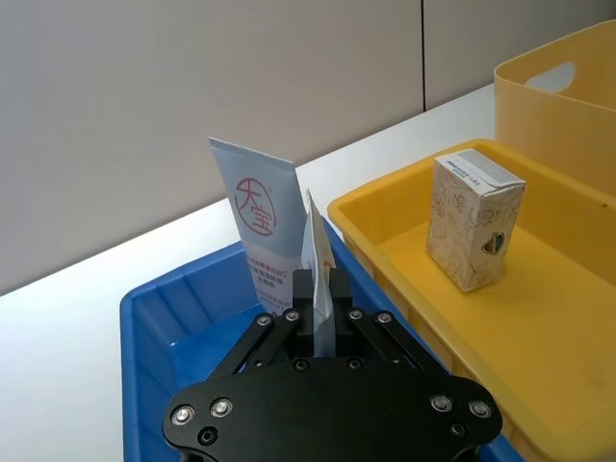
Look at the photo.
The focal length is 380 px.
[request] what is distance of the tube located at [265, 261] to the camera
In centimetres, please.
[reply] 23.7 centimetres
[request] I want to know how far pixel [155, 71] is from the camera. In centimetres, please.
[reply] 39.9 centimetres
[request] What's the camera's distance to the carton located at [474, 219]? In centimetres, please.
[reply] 26.4 centimetres
[request] How far into the scene is pixel [573, 414], counting from the camera? In centimetres, please.
[reply] 23.0 centimetres
[request] Calculate the distance from the tube located at [265, 261] to the carton located at [474, 219]. In centimetres, please.
[reply] 14.8 centimetres
[request] What is the depth value of pixel [93, 176]? In centimetres, please.
[reply] 42.6 centimetres
